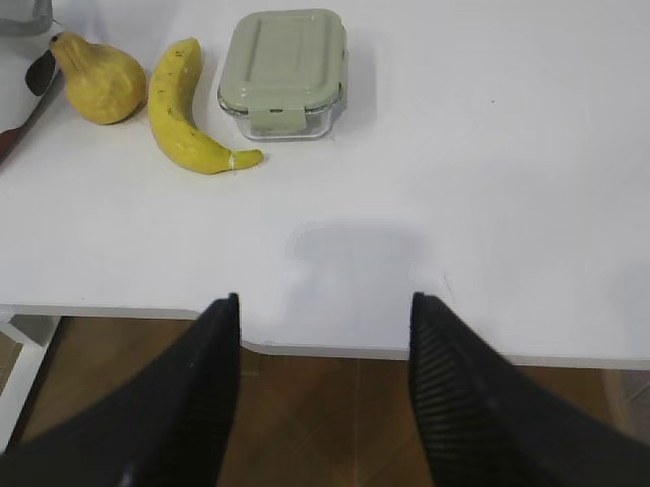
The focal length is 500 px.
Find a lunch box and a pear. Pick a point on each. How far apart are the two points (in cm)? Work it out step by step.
Lunch box: at (285, 74), depth ~ 41.8 cm
Pear: at (96, 80), depth ~ 44.5 cm
Difference across the image ~ 16.9 cm
Depth difference = 44.5 - 41.8 = 2.7 cm
Total distance = sqrt(difference across the image**2 + depth difference**2) = sqrt(16.9**2 + 2.7**2) = 17.1 cm
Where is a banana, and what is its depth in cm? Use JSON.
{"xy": [184, 122], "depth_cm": 43.0}
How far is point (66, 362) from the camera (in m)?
1.248
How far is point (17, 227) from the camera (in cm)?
41.9
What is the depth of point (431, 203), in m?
0.404
